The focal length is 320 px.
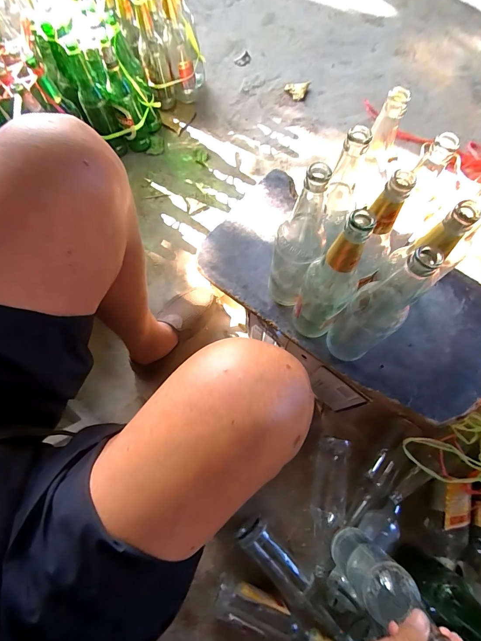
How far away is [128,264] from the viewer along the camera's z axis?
43.5 centimetres

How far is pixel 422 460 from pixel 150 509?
601 mm

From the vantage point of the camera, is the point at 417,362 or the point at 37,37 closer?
the point at 417,362

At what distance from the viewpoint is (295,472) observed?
694mm

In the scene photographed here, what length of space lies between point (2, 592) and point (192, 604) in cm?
53.9

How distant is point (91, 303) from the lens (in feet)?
1.304

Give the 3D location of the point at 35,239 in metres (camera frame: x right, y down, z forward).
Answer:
(-0.196, -0.075, 0.313)

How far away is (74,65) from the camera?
0.866 metres

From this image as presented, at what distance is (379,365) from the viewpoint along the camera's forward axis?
0.523m

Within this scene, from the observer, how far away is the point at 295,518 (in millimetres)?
648

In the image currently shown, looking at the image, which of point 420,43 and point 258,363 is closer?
point 258,363

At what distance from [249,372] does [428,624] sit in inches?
12.98

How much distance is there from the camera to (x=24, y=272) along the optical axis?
1.060 feet

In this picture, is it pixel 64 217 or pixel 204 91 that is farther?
pixel 204 91

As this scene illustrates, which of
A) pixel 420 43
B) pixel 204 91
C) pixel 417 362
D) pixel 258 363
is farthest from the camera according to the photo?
pixel 420 43

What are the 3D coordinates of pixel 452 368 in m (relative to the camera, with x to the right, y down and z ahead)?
(0.357, 0.083, 0.514)

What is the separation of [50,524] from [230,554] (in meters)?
0.521

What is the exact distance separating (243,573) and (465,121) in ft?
4.849

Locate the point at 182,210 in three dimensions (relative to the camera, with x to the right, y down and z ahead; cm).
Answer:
(-16.2, -30.4, 92.0)

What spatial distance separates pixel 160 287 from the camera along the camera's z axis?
82.2 centimetres

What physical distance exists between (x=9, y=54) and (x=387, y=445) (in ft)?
3.990

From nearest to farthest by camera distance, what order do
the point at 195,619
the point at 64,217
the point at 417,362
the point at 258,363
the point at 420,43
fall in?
the point at 258,363, the point at 64,217, the point at 417,362, the point at 195,619, the point at 420,43

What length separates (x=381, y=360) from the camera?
525mm
